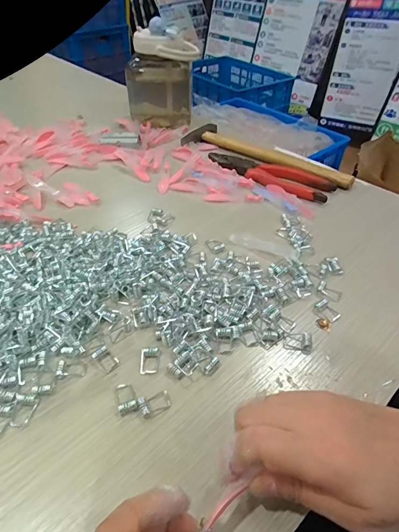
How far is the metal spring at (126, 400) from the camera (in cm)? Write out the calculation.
Opposite edges: (122, 384), (122, 416)
Real span across the view ≈ 2.5 cm
Apparent span = 416 − 384 = 32 px
Focal length ≈ 360 px
Depth = focal length × real span / apparent span = 360 × 2.5 / 32 = 28.1 cm
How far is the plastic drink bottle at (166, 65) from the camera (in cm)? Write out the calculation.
Opposite edges: (160, 16), (145, 124)
Real span across the view ≈ 19.5 cm
Apparent span = √((160 − 145)² + (124 − 16)²) = 109 px
Depth = focal length × real span / apparent span = 360 × 19.5 / 109 = 64.4 cm
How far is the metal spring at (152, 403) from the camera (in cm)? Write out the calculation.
Opposite edges: (138, 410), (170, 399)
Real span across the view ≈ 2.5 cm
Apparent span = √((170 − 138)² + (410 − 399)²) = 34 px
Depth = focal length × real span / apparent span = 360 × 2.5 / 34 = 26.5 cm
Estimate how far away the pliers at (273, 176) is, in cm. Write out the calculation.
Opposite edges: (211, 152), (330, 192)
Real span across the view ≈ 18.0 cm
Apparent span = √((330 − 211)² + (192 − 152)²) = 126 px
Depth = focal length × real span / apparent span = 360 × 18.0 / 126 = 51.4 cm
